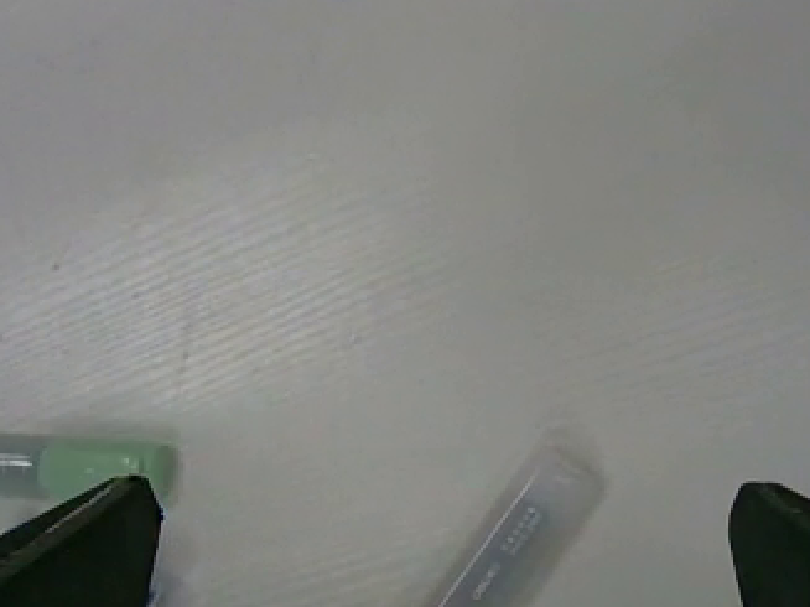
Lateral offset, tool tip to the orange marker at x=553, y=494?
Right: 3.9 cm
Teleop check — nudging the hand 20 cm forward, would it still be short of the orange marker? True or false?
False
